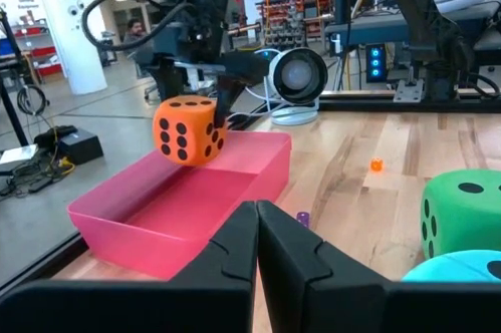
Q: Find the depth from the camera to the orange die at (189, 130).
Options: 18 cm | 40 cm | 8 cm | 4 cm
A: 40 cm
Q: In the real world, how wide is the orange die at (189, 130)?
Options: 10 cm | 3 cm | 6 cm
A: 10 cm
